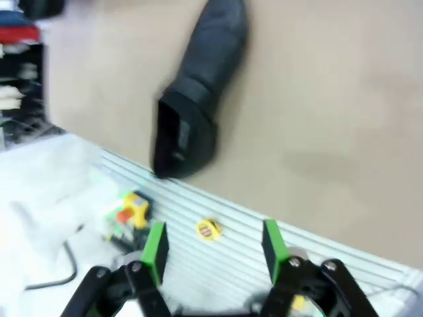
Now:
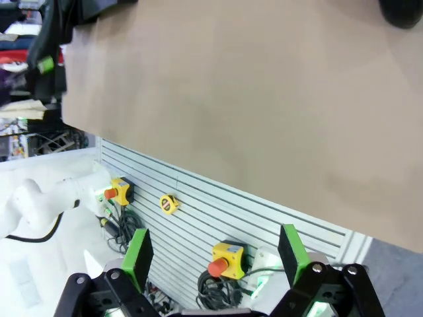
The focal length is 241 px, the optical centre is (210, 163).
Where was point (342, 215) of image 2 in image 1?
out of view
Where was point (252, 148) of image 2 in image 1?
[383, 209]
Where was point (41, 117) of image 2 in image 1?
[18, 106]
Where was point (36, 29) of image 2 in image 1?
[8, 4]
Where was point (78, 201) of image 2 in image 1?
[82, 224]
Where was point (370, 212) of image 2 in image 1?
out of view
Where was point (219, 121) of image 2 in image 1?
[345, 170]
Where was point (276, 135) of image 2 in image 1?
[414, 197]
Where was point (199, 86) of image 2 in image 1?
[318, 114]
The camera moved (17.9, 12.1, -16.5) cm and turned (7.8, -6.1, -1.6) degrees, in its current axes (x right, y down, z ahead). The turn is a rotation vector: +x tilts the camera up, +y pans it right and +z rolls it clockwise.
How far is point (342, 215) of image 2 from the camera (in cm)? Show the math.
Same point in image 1: out of view, so can't triangulate
Depth: about 30.6 cm
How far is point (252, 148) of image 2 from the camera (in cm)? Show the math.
Same point in image 1: (383, 209)
Lens distortion: too large to triangulate
Depth: about 38.0 cm
